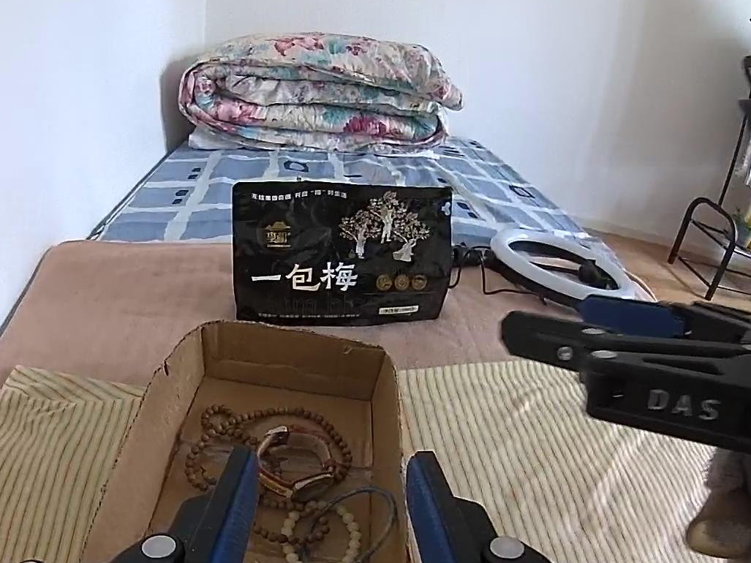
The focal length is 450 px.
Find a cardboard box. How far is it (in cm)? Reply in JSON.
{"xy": [152, 428], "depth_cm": 30.2}
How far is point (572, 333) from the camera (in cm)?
14.8
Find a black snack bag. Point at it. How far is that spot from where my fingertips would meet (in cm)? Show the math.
Where the fingertips would meet: pixel (328, 464), depth: about 13.1 cm
Black snack bag: pixel (343, 254), depth: about 46.9 cm
Ahead = object depth - fingertip depth = 46.9 - 13.1 = 33.8 cm
Right of the fingertips: about 1.5 cm
Down from the fingertips: about -13.3 cm
Distance = sqrt(ahead^2 + right^2 + down^2) = sqrt(33.8^2 + 1.5^2 + (-13.3)^2) = 36.4 cm
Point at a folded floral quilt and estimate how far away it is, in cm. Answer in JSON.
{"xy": [321, 95], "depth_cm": 103.7}
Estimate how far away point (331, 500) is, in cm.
30.9
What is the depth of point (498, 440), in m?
0.378
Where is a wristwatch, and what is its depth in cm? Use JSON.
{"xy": [301, 462], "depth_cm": 33.8}
